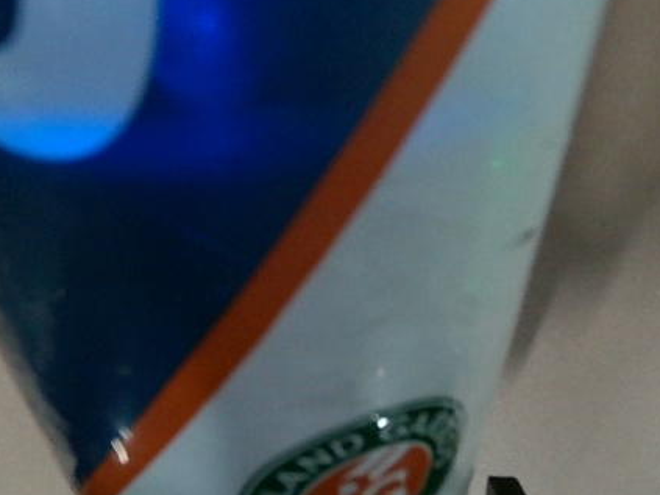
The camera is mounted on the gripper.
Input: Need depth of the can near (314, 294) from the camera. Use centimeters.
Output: 8.5 cm
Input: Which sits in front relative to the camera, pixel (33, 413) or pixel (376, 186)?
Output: Pixel (376, 186)
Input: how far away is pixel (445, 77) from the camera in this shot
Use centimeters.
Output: 8.6 cm
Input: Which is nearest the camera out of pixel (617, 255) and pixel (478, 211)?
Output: Pixel (478, 211)
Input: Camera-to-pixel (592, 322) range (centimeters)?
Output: 14.8 cm
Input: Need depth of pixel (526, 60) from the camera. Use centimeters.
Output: 9.5 cm
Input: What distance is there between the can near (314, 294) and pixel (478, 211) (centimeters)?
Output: 3.2 cm
